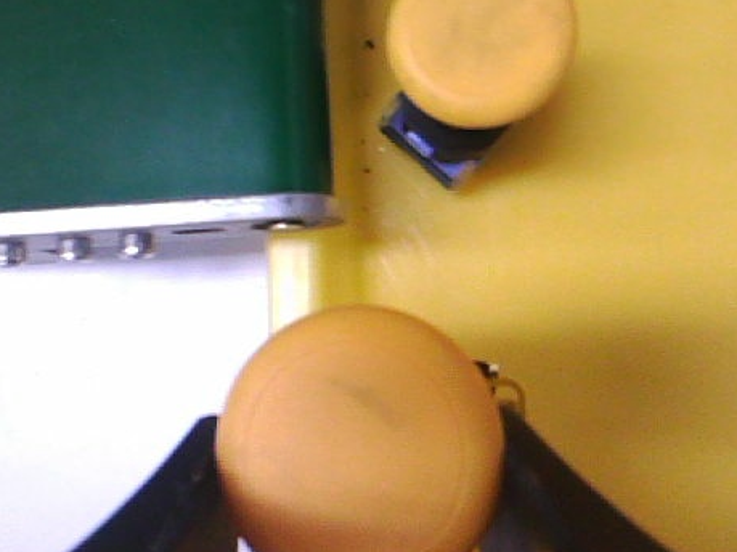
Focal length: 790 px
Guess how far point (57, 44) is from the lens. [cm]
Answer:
about 17.0 centimetres
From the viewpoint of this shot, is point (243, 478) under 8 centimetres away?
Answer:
no
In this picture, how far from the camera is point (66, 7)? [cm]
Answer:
about 17.0 centimetres
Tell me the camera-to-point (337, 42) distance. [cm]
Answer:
about 22.5 centimetres
